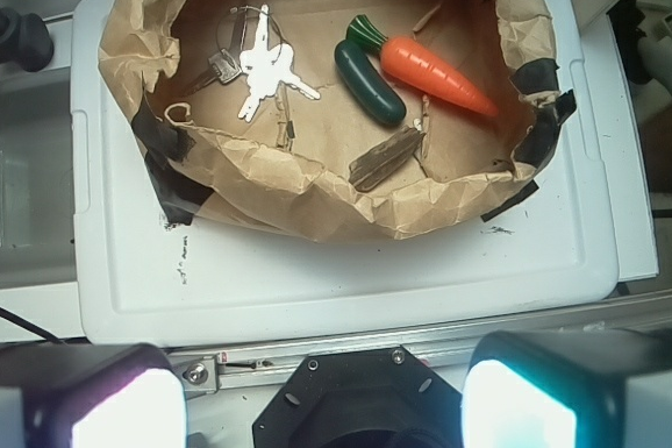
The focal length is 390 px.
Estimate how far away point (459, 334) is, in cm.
27.8
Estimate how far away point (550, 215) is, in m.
0.285
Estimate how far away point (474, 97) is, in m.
0.274
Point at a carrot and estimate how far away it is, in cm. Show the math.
Position in the image: (436, 76)
Edge pixels: (346, 30), (494, 104)
Span in the image = √((494 − 346)² + (104 − 30)²) = 165 px
Real span ≈ 12.5 cm
Distance = focal length × real span ÷ span in the image = 390 × 12.5 ÷ 165 = 29.5 cm
